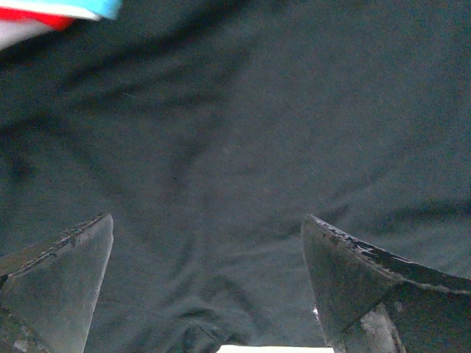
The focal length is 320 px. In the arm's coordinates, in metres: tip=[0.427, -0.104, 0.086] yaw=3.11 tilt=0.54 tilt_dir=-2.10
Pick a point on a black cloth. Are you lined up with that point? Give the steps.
Black cloth: pixel (205, 118)
Going straight down, the gripper lands at: (174, 165)
Gap right in the image ≈ 0.021 m
Gap up in the image ≈ 0.031 m
Image right, in the arm's axes = (cos(yaw), sin(yaw)) = (cos(3.11), sin(3.11)) = (-1.000, 0.032)
Image up, in the arm's axes = (-sin(yaw), cos(yaw)) = (-0.032, -1.000)
Move = gap right × image right + gap up × image up = 0.021 × (-1.000, 0.032) + 0.031 × (-0.032, -1.000) = (-0.022, -0.030) m
New position = tip + move = (0.427, -0.104) + (-0.022, -0.030) = (0.405, -0.134) m
Length of the move = √((-0.022)² + (-0.030)²) = 0.037 m
Lined up (within 0.02 m)? 0.037 ≥ 0.02, so no
